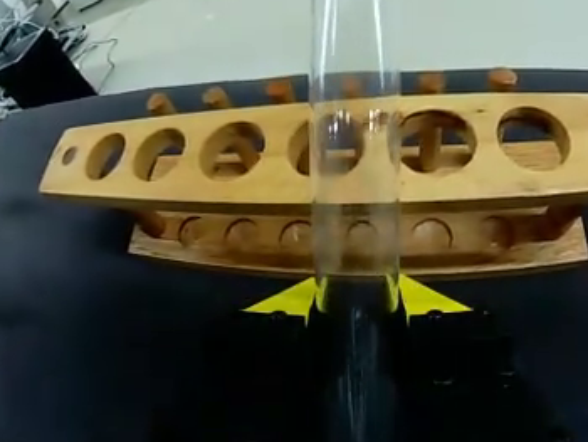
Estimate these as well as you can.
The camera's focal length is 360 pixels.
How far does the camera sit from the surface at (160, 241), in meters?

0.190 m

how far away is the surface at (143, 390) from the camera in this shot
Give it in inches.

6.6 in

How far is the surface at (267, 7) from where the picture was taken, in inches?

64.8 in

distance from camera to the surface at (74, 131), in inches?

5.5 in

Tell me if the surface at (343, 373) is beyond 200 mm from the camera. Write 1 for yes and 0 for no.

0

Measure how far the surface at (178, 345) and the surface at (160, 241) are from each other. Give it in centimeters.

5.7 cm

